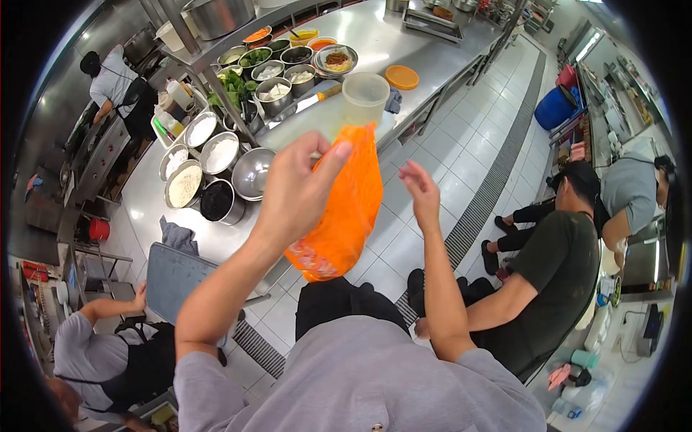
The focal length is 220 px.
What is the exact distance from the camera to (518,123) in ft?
5.771

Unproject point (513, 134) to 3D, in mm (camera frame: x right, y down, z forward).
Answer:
(1856, -1008, 1750)

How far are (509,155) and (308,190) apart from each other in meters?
2.365

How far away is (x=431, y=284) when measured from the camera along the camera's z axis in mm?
426

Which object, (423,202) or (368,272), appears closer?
(423,202)

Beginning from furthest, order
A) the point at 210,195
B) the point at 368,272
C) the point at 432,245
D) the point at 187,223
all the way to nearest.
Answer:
1. the point at 368,272
2. the point at 187,223
3. the point at 210,195
4. the point at 432,245

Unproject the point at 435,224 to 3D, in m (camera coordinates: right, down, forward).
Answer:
(0.189, -0.003, 0.438)

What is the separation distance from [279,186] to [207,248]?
64.2 cm

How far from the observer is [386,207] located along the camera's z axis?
1.473 metres

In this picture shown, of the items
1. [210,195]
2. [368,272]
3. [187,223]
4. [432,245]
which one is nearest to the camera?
[432,245]

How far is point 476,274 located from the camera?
144.8cm

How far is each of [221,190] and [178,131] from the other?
420 millimetres

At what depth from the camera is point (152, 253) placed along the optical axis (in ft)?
1.713

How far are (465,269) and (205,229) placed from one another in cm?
162.3

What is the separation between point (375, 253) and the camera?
4.913 feet

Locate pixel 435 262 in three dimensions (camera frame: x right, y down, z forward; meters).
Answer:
(0.188, 0.077, 0.431)

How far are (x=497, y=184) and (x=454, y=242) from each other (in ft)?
2.420

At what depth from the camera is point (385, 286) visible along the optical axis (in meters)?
1.476

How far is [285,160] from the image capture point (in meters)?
0.194

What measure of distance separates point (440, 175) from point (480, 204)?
0.426m

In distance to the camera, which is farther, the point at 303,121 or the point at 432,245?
the point at 303,121

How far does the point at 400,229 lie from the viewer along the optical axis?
1.558 metres

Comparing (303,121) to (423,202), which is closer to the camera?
(423,202)
